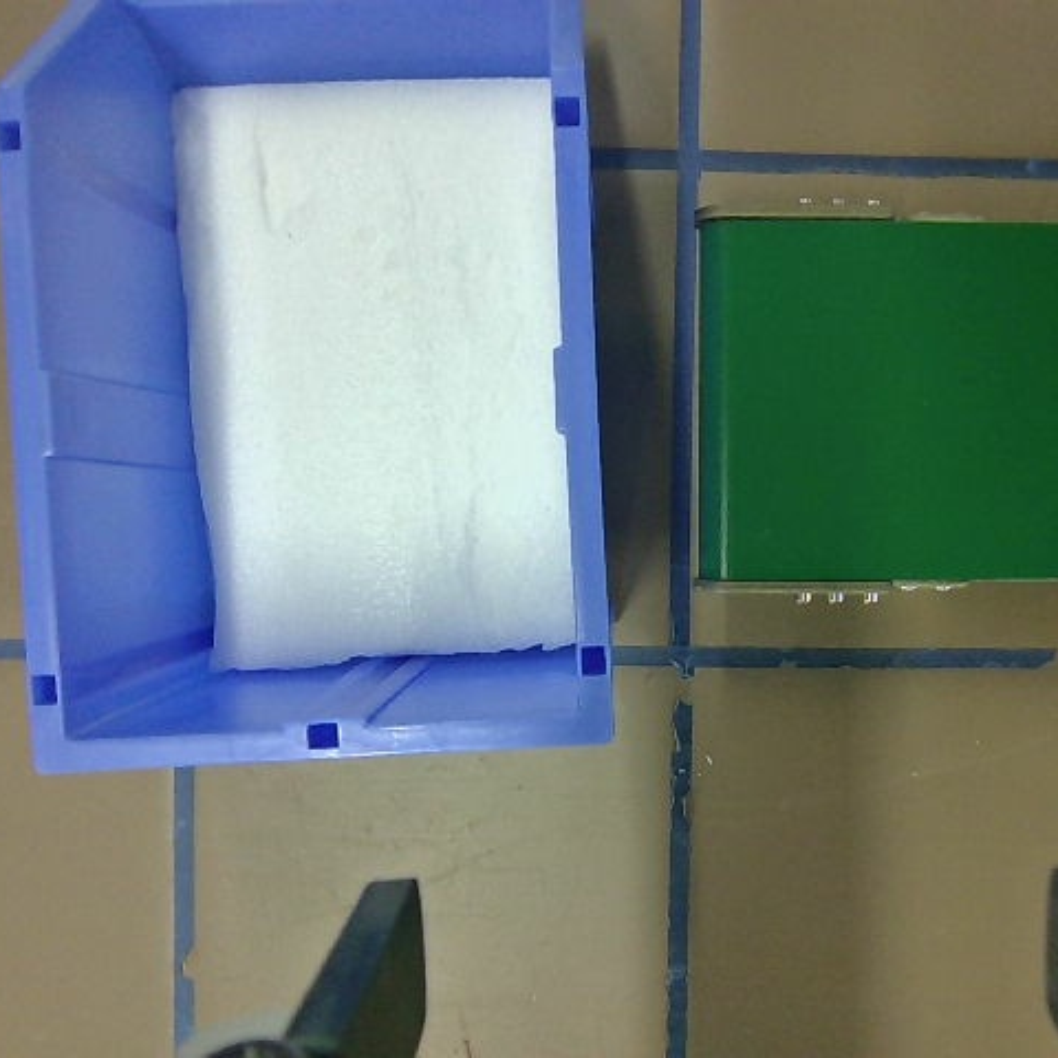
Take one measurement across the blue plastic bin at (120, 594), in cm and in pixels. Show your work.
Real size ≈ 20.0 cm
Edges: (11, 389), (594, 360)
Apparent size = √((594 − 11)² + (389 − 360)²) = 584 px
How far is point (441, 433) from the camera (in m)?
0.46
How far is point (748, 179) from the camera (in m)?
0.49
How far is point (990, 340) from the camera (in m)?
0.42
